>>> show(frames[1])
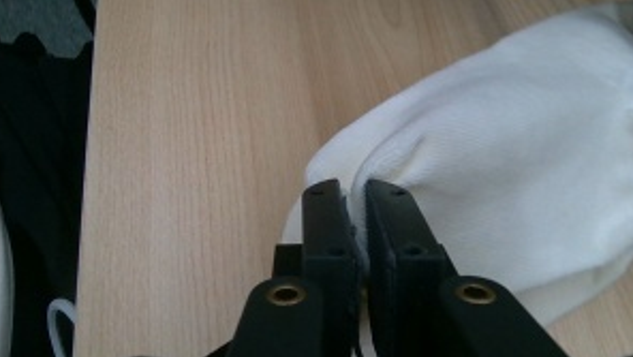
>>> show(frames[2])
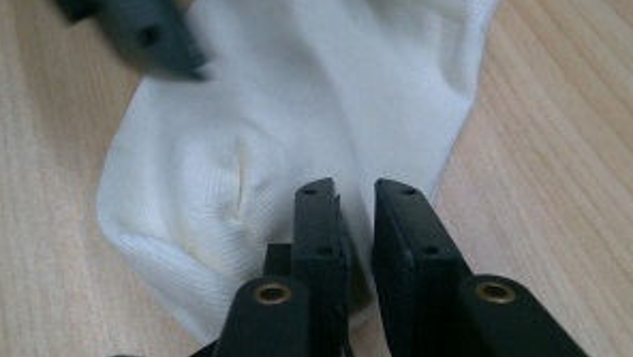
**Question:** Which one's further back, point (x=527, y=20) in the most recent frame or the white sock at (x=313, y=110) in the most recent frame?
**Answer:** point (x=527, y=20) in the most recent frame

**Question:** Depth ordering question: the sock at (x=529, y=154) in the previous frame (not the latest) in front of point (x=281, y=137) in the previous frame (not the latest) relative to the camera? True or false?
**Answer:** true

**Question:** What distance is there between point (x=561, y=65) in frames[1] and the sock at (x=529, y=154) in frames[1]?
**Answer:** 39 mm

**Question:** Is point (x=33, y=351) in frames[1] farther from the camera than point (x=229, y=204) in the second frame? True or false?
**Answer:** true

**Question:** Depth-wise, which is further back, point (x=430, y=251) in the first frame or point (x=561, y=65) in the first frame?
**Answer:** point (x=561, y=65) in the first frame

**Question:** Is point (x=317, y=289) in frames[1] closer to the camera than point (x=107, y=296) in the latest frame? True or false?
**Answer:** true

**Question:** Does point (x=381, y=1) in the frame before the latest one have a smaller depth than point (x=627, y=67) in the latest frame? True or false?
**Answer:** false

